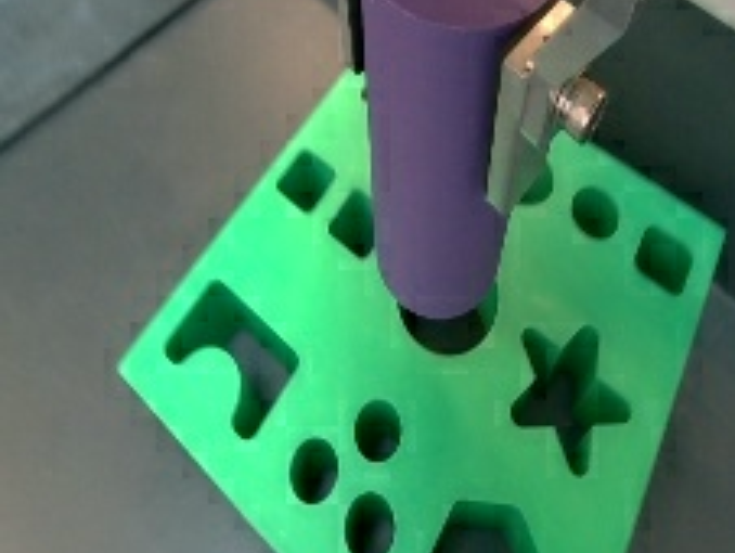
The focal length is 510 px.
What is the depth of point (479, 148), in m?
0.14
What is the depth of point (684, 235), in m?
0.27
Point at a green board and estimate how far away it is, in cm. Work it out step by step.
Position in the image: (567, 346)
Opposite edges: (175, 294), (658, 448)
Apparent size = √((658 - 175)² + (448 - 294)²) = 507 px
Real size ≈ 24.2 cm
Depth = focal length × real size / apparent size = 510 × 24.2 / 507 = 24.3 cm
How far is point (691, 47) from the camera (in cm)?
26.7
